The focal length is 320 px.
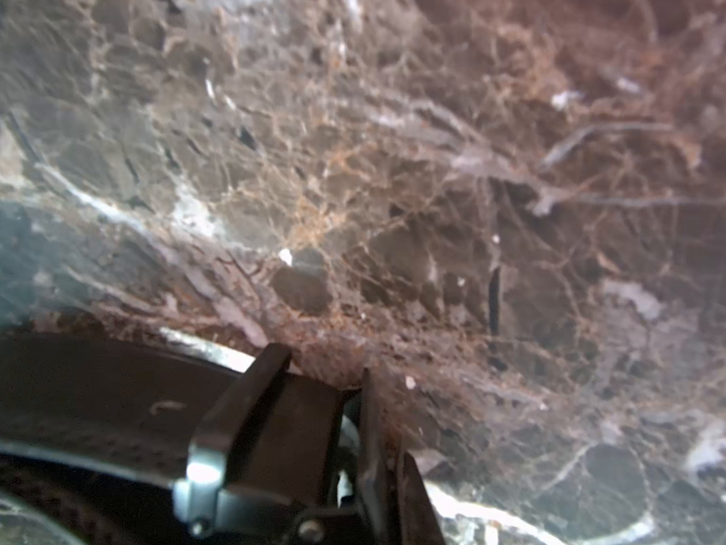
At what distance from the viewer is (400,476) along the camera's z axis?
77 millimetres

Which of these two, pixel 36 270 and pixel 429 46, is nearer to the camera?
pixel 429 46

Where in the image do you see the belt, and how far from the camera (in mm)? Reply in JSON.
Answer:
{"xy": [55, 397], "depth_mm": 75}

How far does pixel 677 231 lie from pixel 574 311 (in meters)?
0.028

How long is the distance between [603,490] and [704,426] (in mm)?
31

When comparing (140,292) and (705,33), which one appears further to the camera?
(140,292)

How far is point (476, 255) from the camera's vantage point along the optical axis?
0.267 feet

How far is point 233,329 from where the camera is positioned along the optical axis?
0.303 feet

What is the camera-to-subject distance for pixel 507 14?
0.229 ft

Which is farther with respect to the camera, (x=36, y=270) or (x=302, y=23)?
(x=36, y=270)

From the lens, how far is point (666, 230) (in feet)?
0.250

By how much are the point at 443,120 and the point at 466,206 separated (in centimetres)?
1.9

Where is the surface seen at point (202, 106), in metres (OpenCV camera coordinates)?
(-0.039, -0.038, 0.080)

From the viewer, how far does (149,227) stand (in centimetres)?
8.8

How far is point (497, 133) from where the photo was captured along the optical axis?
2.95 inches

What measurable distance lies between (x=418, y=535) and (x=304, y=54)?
98 millimetres

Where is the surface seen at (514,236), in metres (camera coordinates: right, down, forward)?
(0.037, -0.008, 0.080)

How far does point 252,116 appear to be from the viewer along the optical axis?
79mm
